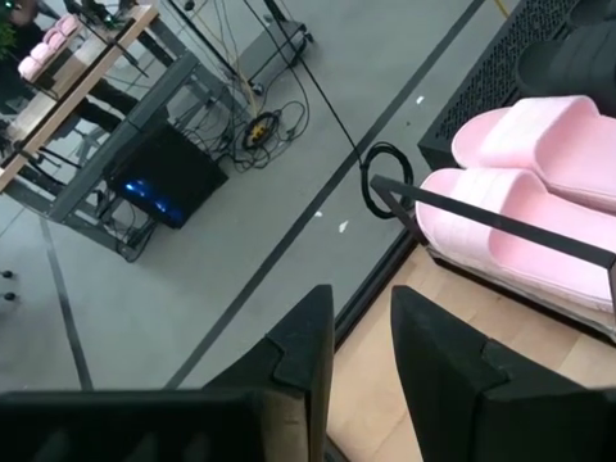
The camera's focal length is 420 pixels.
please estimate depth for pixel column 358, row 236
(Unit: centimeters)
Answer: 170 cm
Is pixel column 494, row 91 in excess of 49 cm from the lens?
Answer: yes
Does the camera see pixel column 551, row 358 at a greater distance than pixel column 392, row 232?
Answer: no
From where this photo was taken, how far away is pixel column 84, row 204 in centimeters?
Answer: 254 cm
